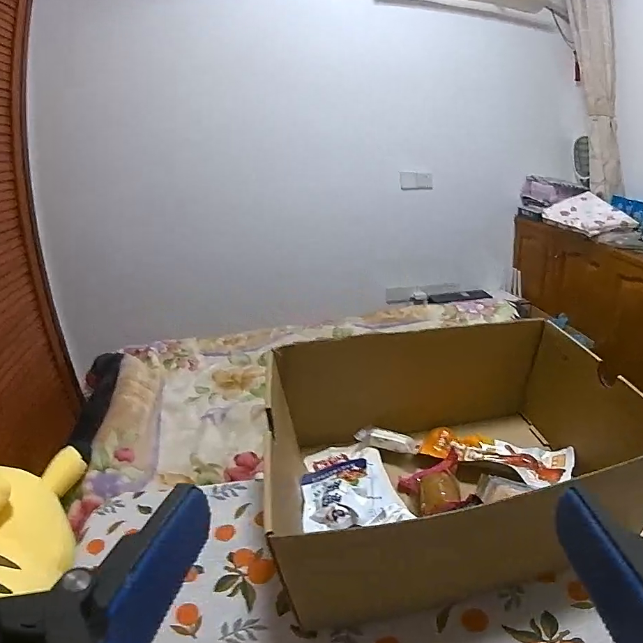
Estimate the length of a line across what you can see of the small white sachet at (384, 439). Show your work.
True size ≈ 6.4 cm
Edge pixels: (356, 433), (416, 447)
Size in pixels = √((416 - 356)² + (447 - 433)²) = 62 px
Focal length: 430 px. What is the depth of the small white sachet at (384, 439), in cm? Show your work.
Distance = focal length · true size / size in pixels = 430 · 6.4 / 62 = 44.4 cm
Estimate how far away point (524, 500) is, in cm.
23.1
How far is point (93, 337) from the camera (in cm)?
185.3
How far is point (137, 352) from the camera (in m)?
1.161
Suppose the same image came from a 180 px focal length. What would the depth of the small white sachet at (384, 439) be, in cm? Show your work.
Distance = focal length · true size / size in pixels = 180 · 6.4 / 62 = 18.6 cm
